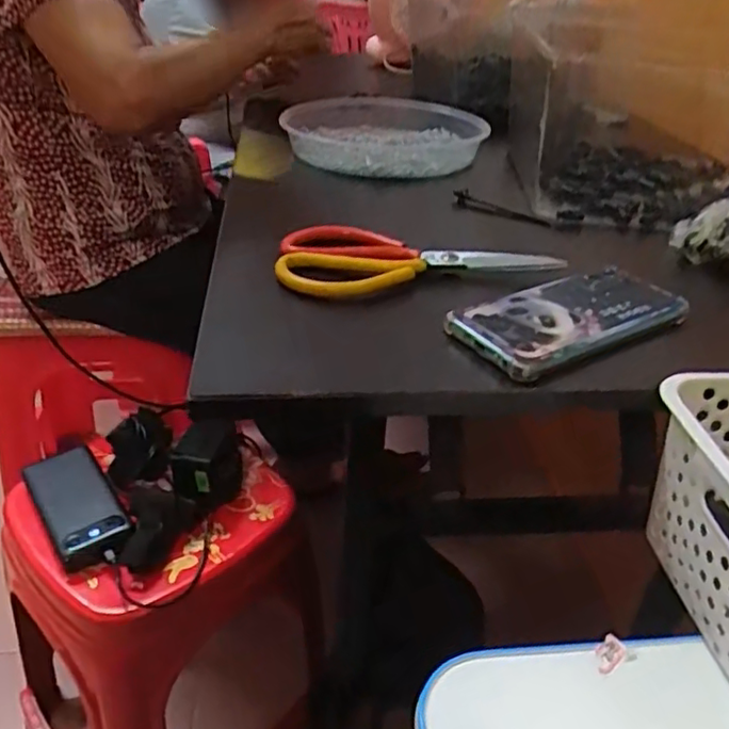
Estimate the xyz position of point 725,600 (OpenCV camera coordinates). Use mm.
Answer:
(186, 122, 346)

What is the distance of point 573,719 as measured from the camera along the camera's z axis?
335mm

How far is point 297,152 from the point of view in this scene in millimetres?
810

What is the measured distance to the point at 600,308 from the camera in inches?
18.28

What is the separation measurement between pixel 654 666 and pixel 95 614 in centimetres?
49.1

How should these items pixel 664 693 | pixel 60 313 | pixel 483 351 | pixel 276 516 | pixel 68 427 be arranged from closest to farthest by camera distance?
pixel 664 693
pixel 483 351
pixel 276 516
pixel 60 313
pixel 68 427

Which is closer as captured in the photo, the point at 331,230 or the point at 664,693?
the point at 664,693

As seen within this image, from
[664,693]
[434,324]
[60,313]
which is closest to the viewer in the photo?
[664,693]

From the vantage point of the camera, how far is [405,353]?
0.552 meters

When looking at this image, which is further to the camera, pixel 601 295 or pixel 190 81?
pixel 190 81

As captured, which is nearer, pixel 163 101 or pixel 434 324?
pixel 434 324

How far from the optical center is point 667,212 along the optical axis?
2.217 ft

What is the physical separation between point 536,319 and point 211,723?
2.713ft

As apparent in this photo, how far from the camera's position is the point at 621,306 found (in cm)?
46.9

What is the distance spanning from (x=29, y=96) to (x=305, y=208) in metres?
0.417

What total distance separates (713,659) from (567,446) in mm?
274

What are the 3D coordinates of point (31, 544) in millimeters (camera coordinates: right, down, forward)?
(-336, 181, 678)

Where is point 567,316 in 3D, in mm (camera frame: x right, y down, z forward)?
(136, -32, 450)

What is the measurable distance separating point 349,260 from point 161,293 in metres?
0.505

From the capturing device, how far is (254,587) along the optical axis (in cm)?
65.8

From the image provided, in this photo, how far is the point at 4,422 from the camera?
1.202 meters

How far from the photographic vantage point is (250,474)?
2.563ft

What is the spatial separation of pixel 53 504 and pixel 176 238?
0.432 metres
